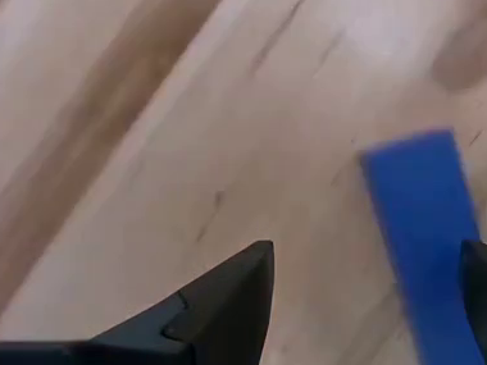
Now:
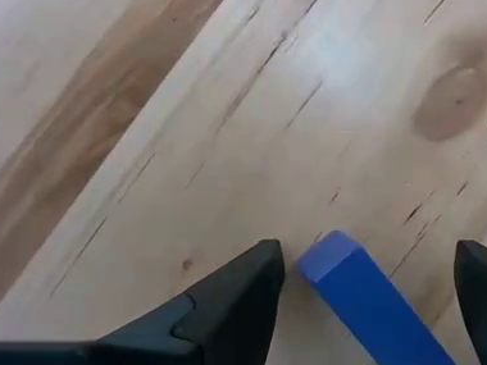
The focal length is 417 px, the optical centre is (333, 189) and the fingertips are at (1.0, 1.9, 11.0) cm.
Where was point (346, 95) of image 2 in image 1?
[367, 47]
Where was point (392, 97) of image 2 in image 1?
[411, 50]
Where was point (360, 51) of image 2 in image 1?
[381, 4]
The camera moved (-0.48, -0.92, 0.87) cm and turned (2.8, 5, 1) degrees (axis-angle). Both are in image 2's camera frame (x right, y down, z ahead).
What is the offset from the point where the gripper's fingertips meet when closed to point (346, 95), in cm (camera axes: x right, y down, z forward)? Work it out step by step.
Match in image 1: (367, 47)
Lens distortion: small
With the camera's turn undone = (367, 47) rotated by (-2.8, -5, -1) degrees = (328, 70)
Disparity in y = 70 - 95 = -25 px
Pixels from centre = 70 - 189 = -119 px
Depth = (focal length · move down - pixels from centre · move ahead) / disparity = (417 · (-0.92) - (-119) · 0.87) / (-25) = (-383.64 - (-103.53)) / (-25) = -280.11 / (-25) = 11.2 cm
Right of the camera = (x - centre x) · depth / focal length = (346 - 333) · 11.2 / 417 = 0.3 cm
Down from the camera = (y - centre y) · depth / focal length = (95 - 189) · 11.2 / 417 = -2.5 cm
Offset = (right, down, depth) - fingertips = (0.3, -2.5, 11.2) - (1.0, 1.9, 11.0) = (-0.7, -4.4, 0.2) cm
Between the fingers? no
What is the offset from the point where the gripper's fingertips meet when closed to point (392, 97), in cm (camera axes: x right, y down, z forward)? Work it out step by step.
Match in image 1: (411, 50)
Lens distortion: small
With the camera's turn undone = (411, 50) rotated by (-2.8, -5, -1) degrees = (371, 73)
Disparity in y = 73 - 97 = -24 px
Pixels from centre = 73 - 189 = -116 px
Depth = (focal length · move down - pixels from centre · move ahead) / disparity = (417 · (-0.92) - (-116) · 0.87) / (-24) = (-383.64 - (-100.92)) / (-24) = -282.72 / (-24) = 11.8 cm
Right of the camera = (x - centre x) · depth / focal length = (392 - 333) · 11.8 / 417 = 1.7 cm
Down from the camera = (y - centre y) · depth / focal length = (97 - 189) · 11.8 / 417 = -2.6 cm
Offset = (right, down, depth) - fingertips = (1.7, -2.6, 11.8) - (1.0, 1.9, 11.0) = (0.7, -4.5, 0.8) cm
Between the fingers? no
